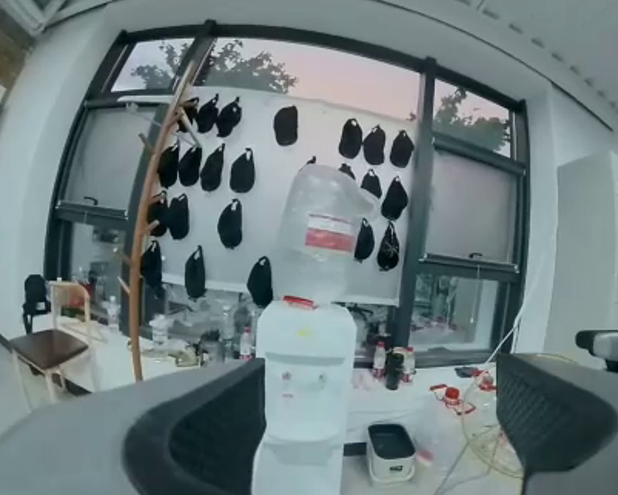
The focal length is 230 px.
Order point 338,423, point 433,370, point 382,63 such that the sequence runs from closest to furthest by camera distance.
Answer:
point 338,423
point 433,370
point 382,63

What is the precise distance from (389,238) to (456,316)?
80.4 centimetres

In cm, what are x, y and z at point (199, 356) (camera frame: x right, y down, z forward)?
(-58.0, 54.4, 114.4)

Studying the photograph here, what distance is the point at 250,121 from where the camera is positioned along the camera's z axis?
4.543 feet

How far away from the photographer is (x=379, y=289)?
134.0 centimetres

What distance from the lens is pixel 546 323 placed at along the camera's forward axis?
0.944m

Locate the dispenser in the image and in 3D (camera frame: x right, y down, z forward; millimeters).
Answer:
(304,390), at (-36, 467, 709)

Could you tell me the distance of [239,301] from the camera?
1407 millimetres

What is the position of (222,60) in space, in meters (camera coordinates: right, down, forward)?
(-0.685, -1.282, 1.424)

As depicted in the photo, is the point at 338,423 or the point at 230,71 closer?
the point at 338,423

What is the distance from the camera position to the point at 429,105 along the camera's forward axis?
1262mm

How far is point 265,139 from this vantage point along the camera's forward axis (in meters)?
1.380

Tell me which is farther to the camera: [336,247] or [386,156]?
[386,156]

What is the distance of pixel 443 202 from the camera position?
1.282m

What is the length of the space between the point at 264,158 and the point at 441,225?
1.164m

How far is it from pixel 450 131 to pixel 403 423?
187.7 centimetres

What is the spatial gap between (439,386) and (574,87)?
2.607m

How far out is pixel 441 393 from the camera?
82.7 centimetres
